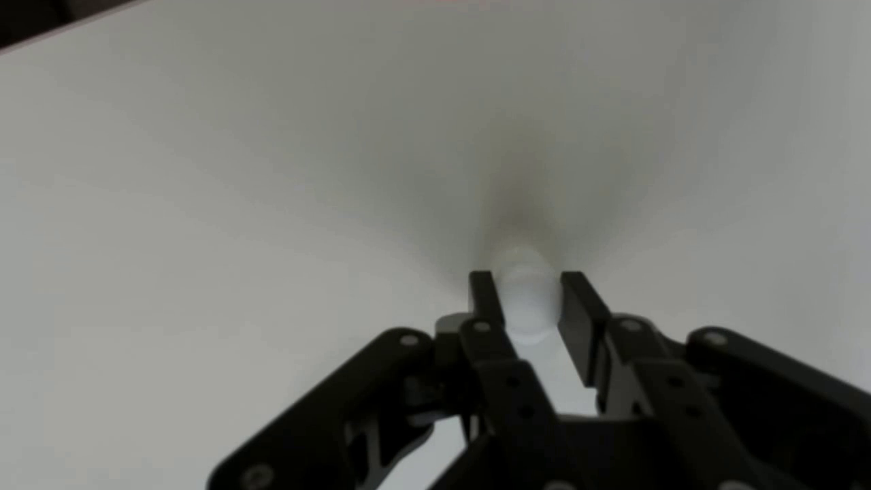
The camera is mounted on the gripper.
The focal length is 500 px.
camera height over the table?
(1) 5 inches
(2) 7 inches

(2)

